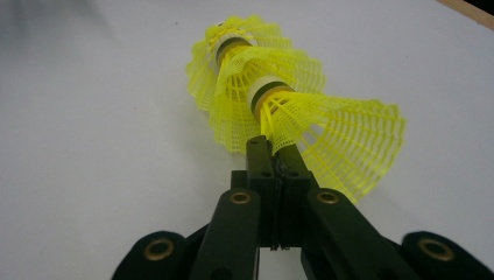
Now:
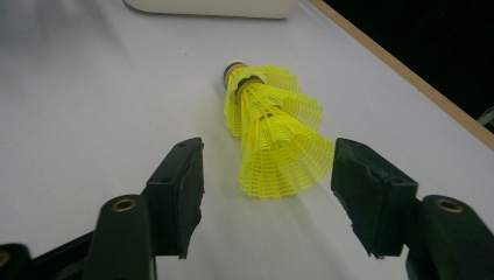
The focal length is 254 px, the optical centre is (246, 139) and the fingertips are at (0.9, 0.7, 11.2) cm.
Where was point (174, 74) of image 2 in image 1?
[163, 47]
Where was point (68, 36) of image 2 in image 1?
[47, 22]
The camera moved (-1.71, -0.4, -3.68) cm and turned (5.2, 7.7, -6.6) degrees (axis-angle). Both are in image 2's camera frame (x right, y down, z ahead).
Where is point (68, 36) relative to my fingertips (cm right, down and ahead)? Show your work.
Match in image 1: (47, 22)
Lens distortion: small
Corrected for the turn = (47, 22) rotated by (-5.2, -7.7, 6.6) degrees = (11, 11)
Shift in x = 11 - 68 = -57 px
Pixels from centre = 11 - 246 = -235 px
Depth = (focal length * move right - pixels from centre * move ahead) / shift = (254 * (-1.71) - (-235) * (-3.68)) / (-57) = (-434.34 - 864.8) / (-57) = -1299.14 / (-57) = 22.8 cm
Right of the camera: about -16.2 cm
Down from the camera: about -9.3 cm
Offset = (right, down, depth) - fingertips = (-16.2, -9.3, 22.8) - (0.9, 0.7, 11.2) = (-17.1, -10.0, 11.6) cm
If I closed now, would that point be between the fingertips? no
